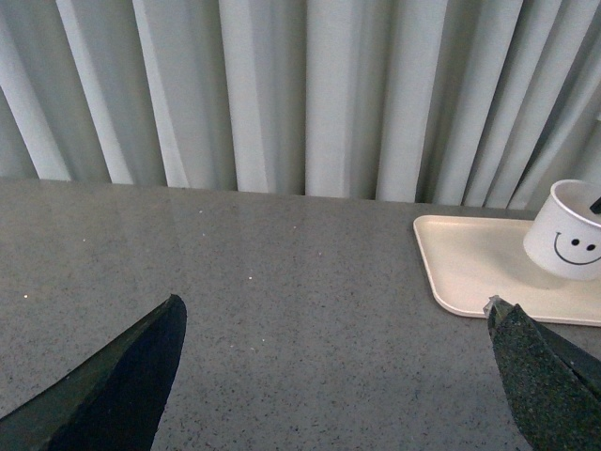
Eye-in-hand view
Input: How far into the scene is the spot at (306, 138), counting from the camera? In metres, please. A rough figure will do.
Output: 0.64 m
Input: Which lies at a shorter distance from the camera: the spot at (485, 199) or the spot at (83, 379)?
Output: the spot at (83, 379)
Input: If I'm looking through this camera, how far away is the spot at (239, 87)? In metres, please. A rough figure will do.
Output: 0.58 m
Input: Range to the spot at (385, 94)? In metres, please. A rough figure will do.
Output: 0.60 m
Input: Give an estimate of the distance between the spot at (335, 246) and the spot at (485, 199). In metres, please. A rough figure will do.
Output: 0.30 m
